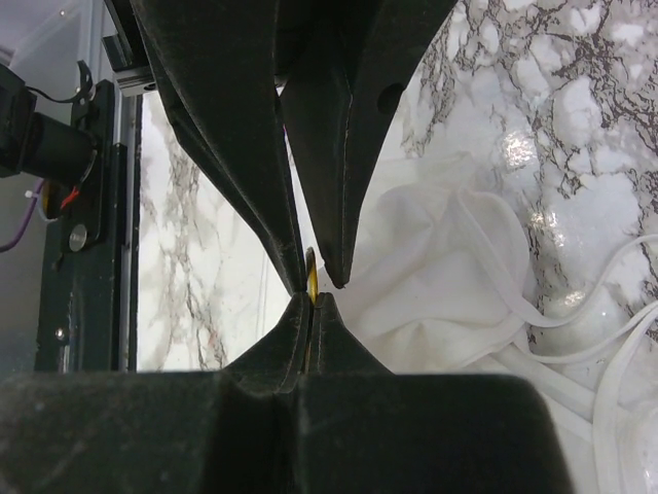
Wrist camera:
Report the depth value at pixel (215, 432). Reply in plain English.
3.6 centimetres or so.
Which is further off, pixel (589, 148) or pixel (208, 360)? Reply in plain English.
Pixel (208, 360) lies farther out.
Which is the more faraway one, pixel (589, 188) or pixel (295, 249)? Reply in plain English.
I'd go with pixel (589, 188).
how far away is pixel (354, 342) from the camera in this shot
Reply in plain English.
It's roughly 9.7 centimetres from the lens.
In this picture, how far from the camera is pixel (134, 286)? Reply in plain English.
Approximately 37.9 centimetres.
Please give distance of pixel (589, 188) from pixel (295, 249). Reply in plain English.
About 17.0 centimetres apart.
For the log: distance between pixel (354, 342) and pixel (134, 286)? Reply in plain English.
Somewhere around 34.2 centimetres.
